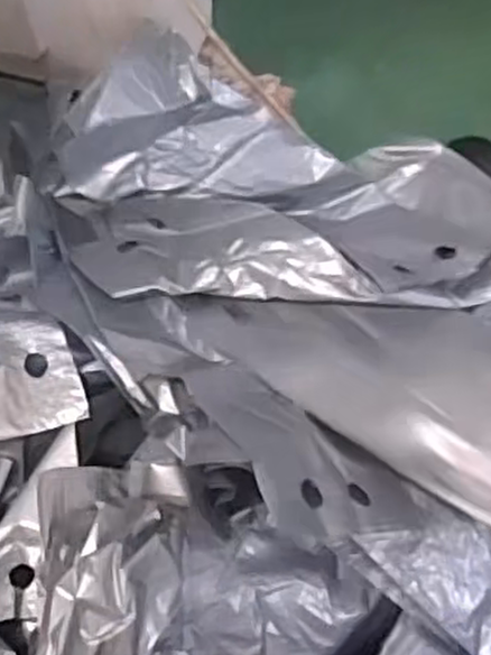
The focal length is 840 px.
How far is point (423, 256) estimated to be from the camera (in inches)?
26.41

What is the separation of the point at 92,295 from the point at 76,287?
15 mm

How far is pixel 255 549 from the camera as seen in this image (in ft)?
1.96

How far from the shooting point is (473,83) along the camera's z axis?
96.1 centimetres

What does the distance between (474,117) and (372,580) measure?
54.2cm

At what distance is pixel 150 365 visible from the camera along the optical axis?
673mm

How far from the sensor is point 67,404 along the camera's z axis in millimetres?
625

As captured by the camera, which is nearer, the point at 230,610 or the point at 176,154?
the point at 230,610

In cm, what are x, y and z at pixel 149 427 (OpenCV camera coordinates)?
(-7.6, 8.0, 66.9)

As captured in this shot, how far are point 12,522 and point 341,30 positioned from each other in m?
0.67

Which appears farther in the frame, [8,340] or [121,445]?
[121,445]

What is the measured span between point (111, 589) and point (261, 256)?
273 mm

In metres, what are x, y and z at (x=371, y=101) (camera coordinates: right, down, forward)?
(0.138, -0.249, 0.938)

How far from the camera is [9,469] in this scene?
2.084 ft

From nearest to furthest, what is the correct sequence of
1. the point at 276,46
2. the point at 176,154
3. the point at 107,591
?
1. the point at 107,591
2. the point at 176,154
3. the point at 276,46

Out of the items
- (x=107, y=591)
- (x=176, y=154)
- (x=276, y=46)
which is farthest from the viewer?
(x=276, y=46)

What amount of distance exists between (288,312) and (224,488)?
188mm

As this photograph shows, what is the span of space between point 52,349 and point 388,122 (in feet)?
1.61

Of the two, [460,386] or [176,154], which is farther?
[176,154]

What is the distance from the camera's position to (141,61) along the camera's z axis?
0.66 meters

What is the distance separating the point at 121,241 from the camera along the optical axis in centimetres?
73.9

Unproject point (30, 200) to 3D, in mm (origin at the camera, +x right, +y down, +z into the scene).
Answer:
(-178, -105, 693)

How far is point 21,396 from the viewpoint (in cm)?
63.2
